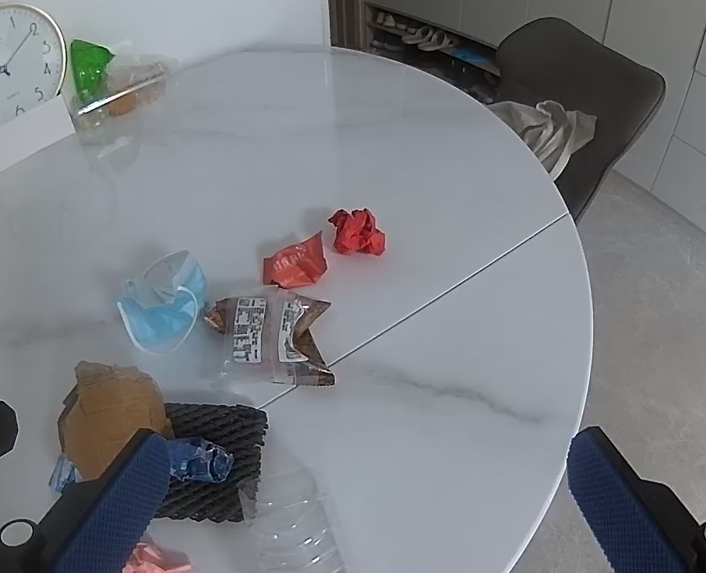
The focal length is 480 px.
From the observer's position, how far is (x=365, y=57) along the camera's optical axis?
89.1 centimetres

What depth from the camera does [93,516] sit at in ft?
0.25

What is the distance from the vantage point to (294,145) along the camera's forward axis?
666 millimetres

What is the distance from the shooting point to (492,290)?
0.47 metres

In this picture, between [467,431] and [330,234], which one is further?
[330,234]

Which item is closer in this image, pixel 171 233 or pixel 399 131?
pixel 171 233

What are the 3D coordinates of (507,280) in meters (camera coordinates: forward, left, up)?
(0.481, -0.160, 0.007)

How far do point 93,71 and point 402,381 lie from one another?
0.82 m

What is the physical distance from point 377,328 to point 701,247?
178.4 cm

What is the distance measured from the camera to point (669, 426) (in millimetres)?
1096

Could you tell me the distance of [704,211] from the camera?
154.2 centimetres

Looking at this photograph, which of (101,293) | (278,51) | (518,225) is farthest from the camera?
(278,51)

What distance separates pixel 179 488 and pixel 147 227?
0.35 meters

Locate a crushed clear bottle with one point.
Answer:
[311,553]

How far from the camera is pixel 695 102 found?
1357mm

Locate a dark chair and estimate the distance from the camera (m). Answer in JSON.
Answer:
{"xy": [584, 97], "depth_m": 0.820}

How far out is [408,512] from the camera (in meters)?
0.33

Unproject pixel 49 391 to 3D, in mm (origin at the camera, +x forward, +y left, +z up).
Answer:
(406, 306, -103)

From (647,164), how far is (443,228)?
1671 millimetres
